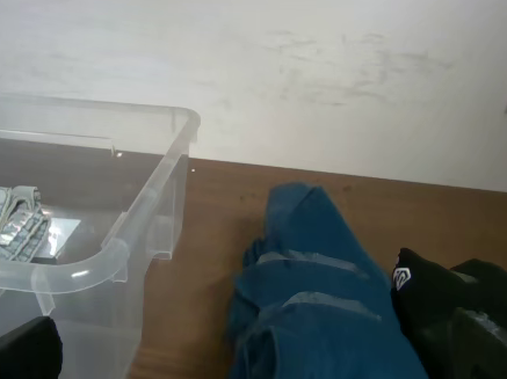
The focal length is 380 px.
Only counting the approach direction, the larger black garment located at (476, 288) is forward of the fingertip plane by 17.7 centimeters.
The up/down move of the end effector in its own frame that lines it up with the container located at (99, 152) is 5.8 centimeters down.
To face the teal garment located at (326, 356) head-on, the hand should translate 4.6 centimeters to the right and 8.8 centimeters down.
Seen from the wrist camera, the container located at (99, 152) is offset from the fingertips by 16.1 centimeters to the left.
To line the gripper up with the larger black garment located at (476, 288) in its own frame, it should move 19.2 centimeters to the right and 12.1 centimeters down.
